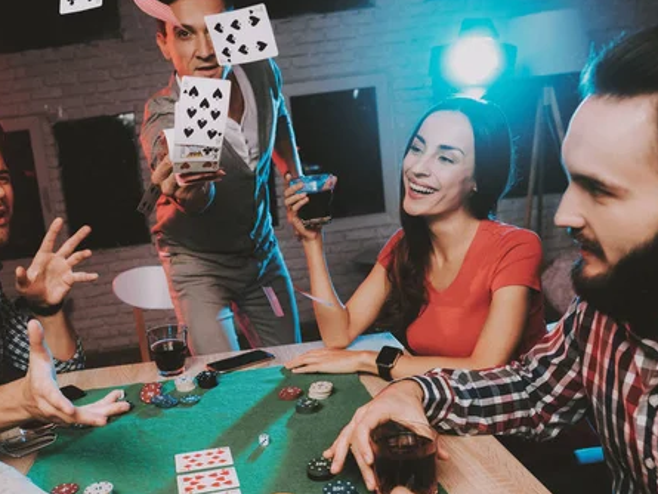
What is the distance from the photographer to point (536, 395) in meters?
1.51

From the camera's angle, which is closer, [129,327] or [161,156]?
[161,156]

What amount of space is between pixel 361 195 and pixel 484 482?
4.17m

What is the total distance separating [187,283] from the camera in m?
2.74

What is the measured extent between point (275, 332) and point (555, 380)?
162 centimetres

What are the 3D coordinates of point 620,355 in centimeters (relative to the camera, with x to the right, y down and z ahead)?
(56, 21, 130)

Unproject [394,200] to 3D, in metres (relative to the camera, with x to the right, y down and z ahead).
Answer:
(0.51, -0.37, 5.33)

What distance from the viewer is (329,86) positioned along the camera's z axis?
5093 millimetres

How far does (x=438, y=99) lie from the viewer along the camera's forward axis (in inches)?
203

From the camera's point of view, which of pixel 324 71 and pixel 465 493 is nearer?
pixel 465 493

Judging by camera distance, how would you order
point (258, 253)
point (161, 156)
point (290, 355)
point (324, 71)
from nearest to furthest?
1. point (290, 355)
2. point (161, 156)
3. point (258, 253)
4. point (324, 71)

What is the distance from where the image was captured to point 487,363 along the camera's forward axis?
6.17ft

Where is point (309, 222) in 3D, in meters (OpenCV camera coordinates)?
(-0.07, -0.08, 2.26)

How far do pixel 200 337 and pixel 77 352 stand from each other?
61cm

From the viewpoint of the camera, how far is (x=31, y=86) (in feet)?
15.9

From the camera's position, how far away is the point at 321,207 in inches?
89.5

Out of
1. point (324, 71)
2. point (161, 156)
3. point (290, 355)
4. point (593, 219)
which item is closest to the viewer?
point (593, 219)

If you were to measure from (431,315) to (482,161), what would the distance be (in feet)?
1.71

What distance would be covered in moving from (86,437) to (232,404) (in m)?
0.35

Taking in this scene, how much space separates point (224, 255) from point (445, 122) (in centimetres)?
111

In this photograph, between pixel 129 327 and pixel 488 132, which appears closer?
pixel 488 132

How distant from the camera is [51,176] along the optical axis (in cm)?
499

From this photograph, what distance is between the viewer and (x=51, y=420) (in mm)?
1409
